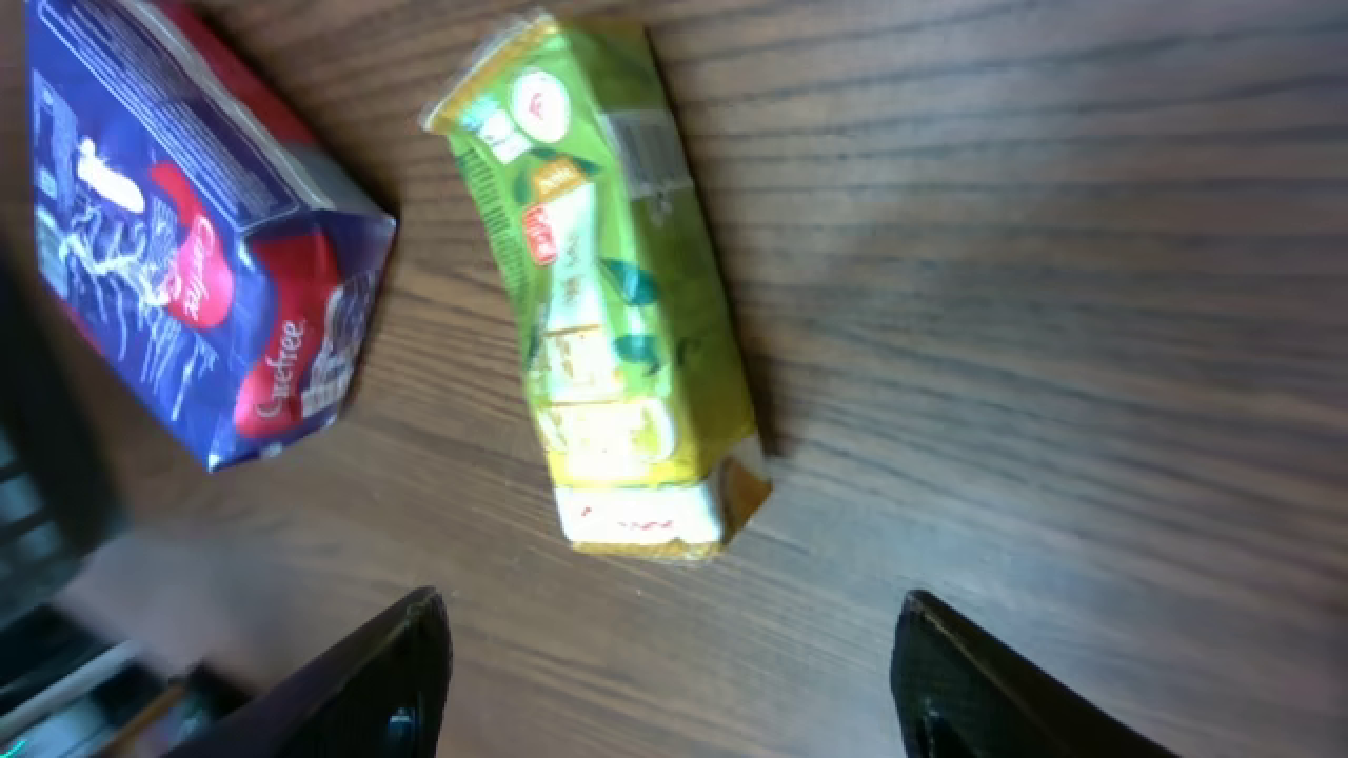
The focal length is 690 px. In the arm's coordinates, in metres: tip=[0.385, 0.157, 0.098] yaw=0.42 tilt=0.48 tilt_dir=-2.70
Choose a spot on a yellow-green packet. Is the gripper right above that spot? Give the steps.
Yellow-green packet: at (554, 118)
Spot straight below the gripper: (855, 358)
Gap right in the image ≈ -0.064 m
Gap up in the image ≈ 0.059 m
Image right, in the arm's axes = (cos(yaw), sin(yaw)) = (cos(0.42), sin(0.42)) = (0.913, 0.408)
Image up, in the arm's axes = (-sin(yaw), cos(yaw)) = (-0.408, 0.913)
Move = gap right × image right + gap up × image up = -0.064 × (0.913, 0.408) + 0.059 × (-0.408, 0.913) = (-0.083, 0.028) m
Target = tip + move = (0.385, 0.157) + (-0.083, 0.028) = (0.302, 0.185) m
Distance to move = √((-0.083)² + 0.028²) = 0.088 m
Lined up (within 0.02 m)? 0.088 ≥ 0.02, so no
